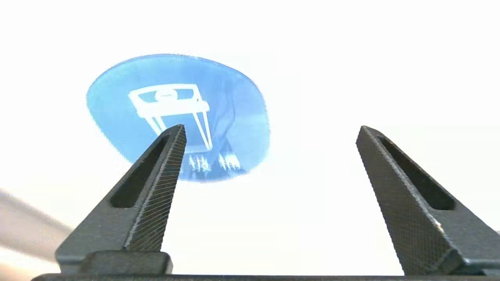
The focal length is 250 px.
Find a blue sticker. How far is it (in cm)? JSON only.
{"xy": [162, 91], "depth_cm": 13.4}
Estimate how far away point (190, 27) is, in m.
0.108
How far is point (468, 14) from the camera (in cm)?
10.7
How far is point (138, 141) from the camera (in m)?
0.168
